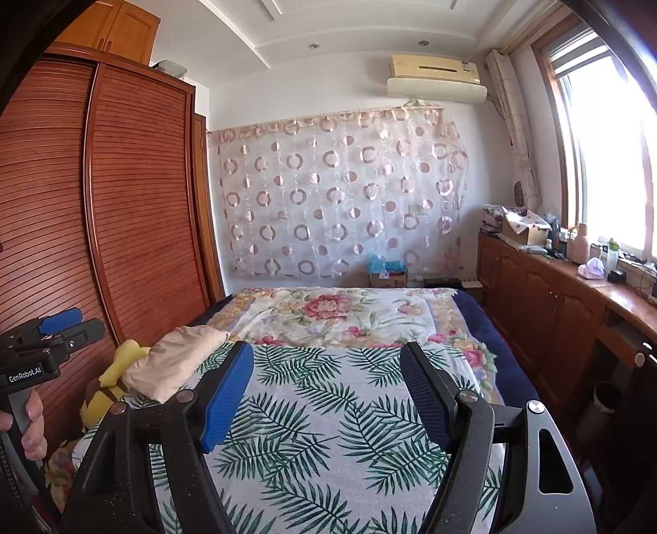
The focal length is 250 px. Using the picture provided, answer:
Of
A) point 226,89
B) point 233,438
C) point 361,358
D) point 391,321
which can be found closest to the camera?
point 233,438

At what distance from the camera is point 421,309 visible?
1205 millimetres

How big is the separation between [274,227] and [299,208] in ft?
0.928

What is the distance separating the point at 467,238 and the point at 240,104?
92.81 inches

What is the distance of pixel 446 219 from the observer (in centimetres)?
187.7

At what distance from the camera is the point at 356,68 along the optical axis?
63.15 inches

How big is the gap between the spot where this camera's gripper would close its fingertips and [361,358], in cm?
36.1

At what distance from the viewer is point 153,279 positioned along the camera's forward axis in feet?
3.180

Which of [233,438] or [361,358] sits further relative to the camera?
[361,358]

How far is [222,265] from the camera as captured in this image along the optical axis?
92.38 inches

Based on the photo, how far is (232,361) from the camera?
100 millimetres

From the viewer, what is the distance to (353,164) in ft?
6.189

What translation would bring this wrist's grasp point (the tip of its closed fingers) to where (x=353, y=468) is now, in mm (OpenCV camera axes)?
(30, 193, 120)

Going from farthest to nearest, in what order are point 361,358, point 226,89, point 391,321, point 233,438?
point 226,89 > point 391,321 > point 361,358 > point 233,438

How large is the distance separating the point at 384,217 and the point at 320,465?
1.941 meters

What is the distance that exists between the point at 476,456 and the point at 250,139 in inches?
93.95

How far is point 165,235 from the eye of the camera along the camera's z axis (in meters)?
1.041

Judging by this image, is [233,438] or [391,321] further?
[391,321]

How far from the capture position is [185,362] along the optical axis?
43.1 cm

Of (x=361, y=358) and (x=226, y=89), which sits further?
(x=226, y=89)

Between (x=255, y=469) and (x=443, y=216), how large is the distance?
2.068 m

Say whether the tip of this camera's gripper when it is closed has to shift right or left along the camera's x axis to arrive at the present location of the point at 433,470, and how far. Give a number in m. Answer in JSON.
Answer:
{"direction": "right", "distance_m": 0.127}

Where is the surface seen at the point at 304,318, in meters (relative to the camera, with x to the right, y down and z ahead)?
(-0.114, 0.180, 1.203)

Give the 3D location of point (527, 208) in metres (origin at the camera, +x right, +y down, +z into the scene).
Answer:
(1.538, -0.557, 1.453)

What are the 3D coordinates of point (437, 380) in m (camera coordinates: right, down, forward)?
(0.041, 0.037, 0.084)

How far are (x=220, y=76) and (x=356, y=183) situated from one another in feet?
5.657

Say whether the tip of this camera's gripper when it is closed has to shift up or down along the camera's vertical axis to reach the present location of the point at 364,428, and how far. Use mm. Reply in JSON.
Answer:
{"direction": "down", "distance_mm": 171}
